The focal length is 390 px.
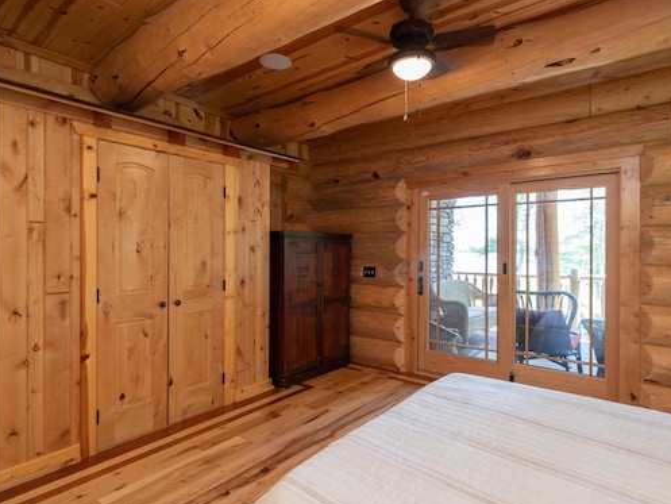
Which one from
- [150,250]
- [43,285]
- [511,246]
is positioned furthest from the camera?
[511,246]

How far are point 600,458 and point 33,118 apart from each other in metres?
3.32

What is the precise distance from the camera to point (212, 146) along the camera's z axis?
331 centimetres

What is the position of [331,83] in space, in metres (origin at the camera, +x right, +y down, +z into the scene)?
(-0.02, -1.47, 3.41)

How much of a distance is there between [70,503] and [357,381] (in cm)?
243

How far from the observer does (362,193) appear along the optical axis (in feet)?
14.8

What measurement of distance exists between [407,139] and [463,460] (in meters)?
3.43

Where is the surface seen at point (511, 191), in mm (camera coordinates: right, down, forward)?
(1640, -564, 3501)

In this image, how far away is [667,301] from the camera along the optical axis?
2.70 meters

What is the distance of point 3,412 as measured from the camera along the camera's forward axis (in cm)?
231

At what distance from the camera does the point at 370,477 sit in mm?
1245

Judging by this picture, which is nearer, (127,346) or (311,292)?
(127,346)

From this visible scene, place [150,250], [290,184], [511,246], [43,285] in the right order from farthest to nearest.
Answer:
[290,184], [511,246], [150,250], [43,285]

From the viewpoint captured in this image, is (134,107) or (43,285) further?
(134,107)

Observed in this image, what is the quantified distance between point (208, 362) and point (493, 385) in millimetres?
2293

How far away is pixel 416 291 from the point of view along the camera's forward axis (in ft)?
13.5

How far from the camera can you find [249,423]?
3.02 metres

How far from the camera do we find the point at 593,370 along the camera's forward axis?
10.2 feet

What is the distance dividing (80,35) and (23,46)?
18.4 inches

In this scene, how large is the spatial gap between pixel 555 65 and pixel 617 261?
1.66 m

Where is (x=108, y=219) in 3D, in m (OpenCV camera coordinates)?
(-1.53, -0.22, 2.74)

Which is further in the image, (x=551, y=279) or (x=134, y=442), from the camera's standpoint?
(x=551, y=279)

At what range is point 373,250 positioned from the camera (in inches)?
174
